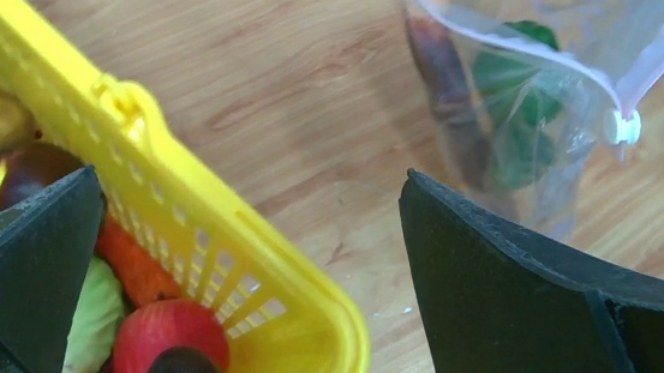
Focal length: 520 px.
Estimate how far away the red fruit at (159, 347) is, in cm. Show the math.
True size: about 7.4 cm
Edge pixels: (113, 365), (220, 324)
Size in pixels = sqrt((220 - 113)^2 + (365 - 324)^2) = 115 px
Distance from the camera = focal length * true size / size in pixels = 520 * 7.4 / 115 = 33.5 cm
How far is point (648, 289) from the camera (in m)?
0.07
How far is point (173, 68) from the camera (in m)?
0.51
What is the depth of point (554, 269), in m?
0.08
